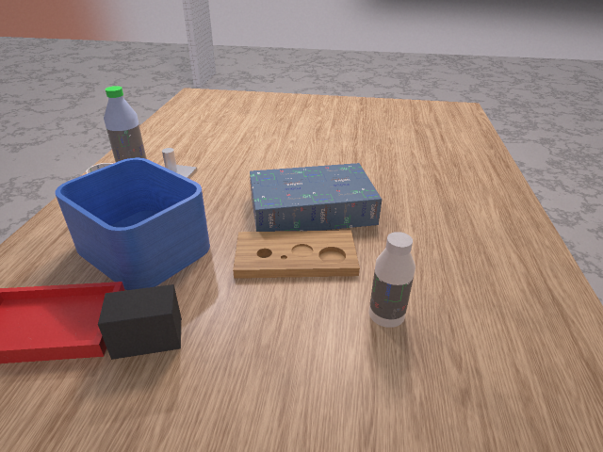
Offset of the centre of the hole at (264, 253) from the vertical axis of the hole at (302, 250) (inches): 2.3 in
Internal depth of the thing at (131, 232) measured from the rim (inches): 4.0 in
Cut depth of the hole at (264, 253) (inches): 0.6 in
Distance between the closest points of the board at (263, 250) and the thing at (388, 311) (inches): 2.3 in
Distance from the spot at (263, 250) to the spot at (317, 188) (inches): 6.1 in
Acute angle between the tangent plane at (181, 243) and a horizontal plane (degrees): 90 degrees
